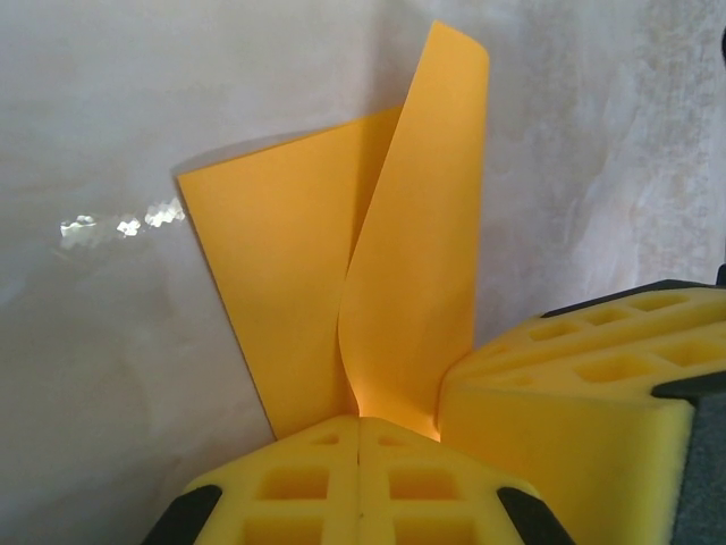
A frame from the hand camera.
Operator: How far is the paper located at 397,285 to the surface at 550,494? In m, please. Tell me briefly.
Robot: About 0.05 metres, straight-line.
Operator: How much farther from the camera is the paper located at 397,285 than the surface at 251,87? In m, please. Answer in a sentence.
Robot: The gap is 0.03 metres.
Operator: How far does the surface at 236,122 lie from the point of view of this shot? In m, please. Answer in a sentence.
Robot: The depth is 0.07 metres.
Operator: Quick check: how far is the surface at 251,315 from the surface at 251,87? In m, please. Tell me briefly.
Robot: approx 0.04 metres
Operator: How far is the surface at 355,157 from where the picture was taken? In m, please. Answer in a sentence.
Robot: The depth is 0.09 metres.
Operator: What's the distance to the surface at 225,412 from the camera position? In m, please. Tell me briefly.
Robot: Roughly 0.08 metres.
Operator: How far back from the lens is the surface at 251,315? In m, please. Tell me briefly.
Robot: About 0.08 metres from the camera.
